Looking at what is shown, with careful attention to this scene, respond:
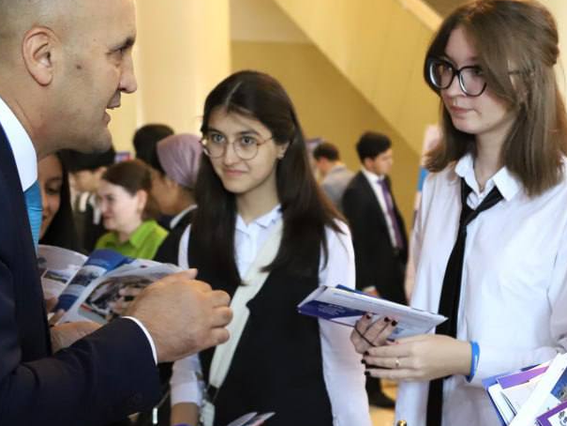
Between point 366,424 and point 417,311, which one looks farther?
point 366,424

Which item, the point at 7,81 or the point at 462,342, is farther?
the point at 462,342

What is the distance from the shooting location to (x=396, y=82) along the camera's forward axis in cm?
1097

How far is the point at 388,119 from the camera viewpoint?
36.8 ft

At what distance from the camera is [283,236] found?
2999 mm

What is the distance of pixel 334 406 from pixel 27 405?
1552 millimetres

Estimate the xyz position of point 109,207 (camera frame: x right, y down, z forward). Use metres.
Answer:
(-0.85, -0.02, 5.05)

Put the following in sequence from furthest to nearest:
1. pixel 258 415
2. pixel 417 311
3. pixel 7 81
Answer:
1. pixel 258 415
2. pixel 417 311
3. pixel 7 81

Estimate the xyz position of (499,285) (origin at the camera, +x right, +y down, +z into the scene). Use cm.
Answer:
(51, 17, 235)

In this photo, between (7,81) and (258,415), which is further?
(258,415)

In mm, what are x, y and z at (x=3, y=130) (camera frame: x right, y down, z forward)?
(-443, -129, 1640)

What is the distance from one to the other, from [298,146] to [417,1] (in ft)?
26.6

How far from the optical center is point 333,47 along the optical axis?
12.5 m

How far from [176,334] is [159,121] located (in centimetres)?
882

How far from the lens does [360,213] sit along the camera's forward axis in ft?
26.6

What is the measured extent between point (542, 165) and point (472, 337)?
444 mm

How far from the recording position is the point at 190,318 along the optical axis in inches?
67.4

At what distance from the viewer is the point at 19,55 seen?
1678 mm

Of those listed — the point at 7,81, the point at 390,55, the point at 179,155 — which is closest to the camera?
the point at 7,81

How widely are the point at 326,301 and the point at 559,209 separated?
654mm

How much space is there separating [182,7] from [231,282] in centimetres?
795

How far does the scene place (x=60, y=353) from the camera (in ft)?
5.15

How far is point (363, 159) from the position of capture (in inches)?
363
